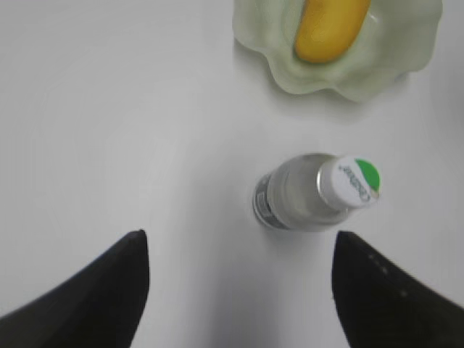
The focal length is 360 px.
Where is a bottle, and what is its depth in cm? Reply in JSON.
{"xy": [315, 190], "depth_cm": 22.5}
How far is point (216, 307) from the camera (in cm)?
33.3
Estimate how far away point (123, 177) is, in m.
0.347
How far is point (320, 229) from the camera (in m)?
0.250
